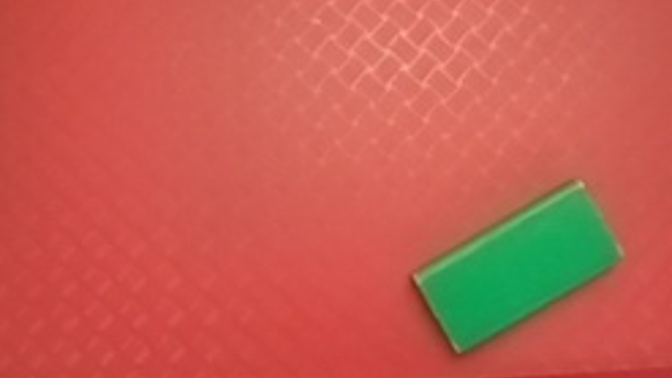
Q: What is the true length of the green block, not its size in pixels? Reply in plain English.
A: End to end, the green block spans about 6.3cm.
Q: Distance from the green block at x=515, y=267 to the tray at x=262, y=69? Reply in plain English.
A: Straight-line distance, the tray to the green block: 10.5cm.
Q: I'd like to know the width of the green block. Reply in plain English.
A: The true width of the green block is 3.0cm.
